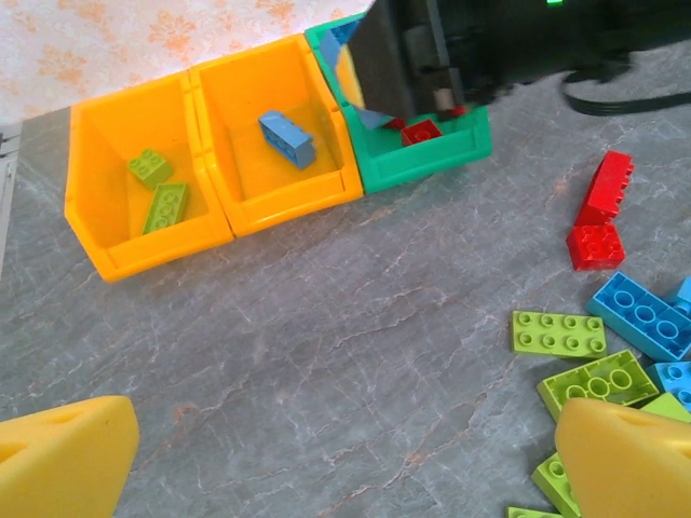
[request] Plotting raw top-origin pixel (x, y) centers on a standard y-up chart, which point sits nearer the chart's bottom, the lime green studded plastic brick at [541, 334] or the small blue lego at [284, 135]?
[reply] the small blue lego
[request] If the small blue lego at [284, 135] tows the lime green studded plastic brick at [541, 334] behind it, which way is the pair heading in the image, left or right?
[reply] left
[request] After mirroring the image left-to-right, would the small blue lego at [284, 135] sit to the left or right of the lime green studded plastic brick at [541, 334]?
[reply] right
